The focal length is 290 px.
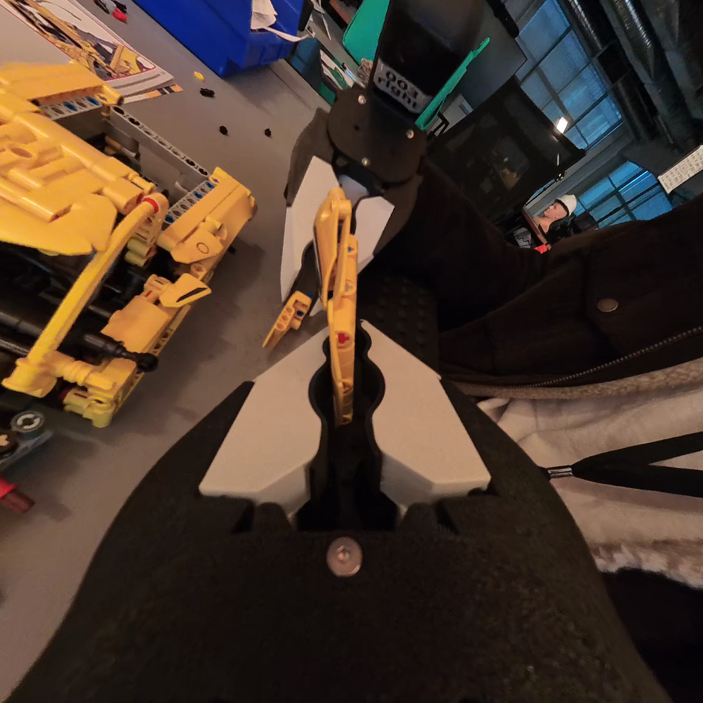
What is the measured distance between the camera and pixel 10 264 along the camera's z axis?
10.6cm

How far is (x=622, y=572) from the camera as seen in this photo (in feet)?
0.529

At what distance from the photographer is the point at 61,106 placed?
0.474ft

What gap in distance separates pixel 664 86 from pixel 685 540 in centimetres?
628.7

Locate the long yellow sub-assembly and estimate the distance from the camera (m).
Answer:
(338, 285), 0.099 m

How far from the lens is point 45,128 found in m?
0.108

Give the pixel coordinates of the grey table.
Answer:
(243, 99)

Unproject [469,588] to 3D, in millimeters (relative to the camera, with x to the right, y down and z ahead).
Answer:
(19, 37, 46)

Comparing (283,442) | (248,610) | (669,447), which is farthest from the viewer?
(669,447)

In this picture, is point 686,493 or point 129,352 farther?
point 686,493

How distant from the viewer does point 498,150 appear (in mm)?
1079

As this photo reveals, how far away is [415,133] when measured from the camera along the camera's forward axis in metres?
0.218

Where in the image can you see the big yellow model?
(95, 228)

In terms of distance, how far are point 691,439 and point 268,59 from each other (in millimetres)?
607

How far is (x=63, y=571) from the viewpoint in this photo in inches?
4.07

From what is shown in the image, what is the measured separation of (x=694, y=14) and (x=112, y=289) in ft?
18.802

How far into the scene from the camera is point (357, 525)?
0.156 meters

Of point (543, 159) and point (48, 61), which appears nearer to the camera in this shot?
point (48, 61)

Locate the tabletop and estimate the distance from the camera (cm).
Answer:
[76, 532], 10.9 cm

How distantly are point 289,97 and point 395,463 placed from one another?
1.942ft

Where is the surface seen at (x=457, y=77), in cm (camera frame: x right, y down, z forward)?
(35.4, -91.9, 98.8)
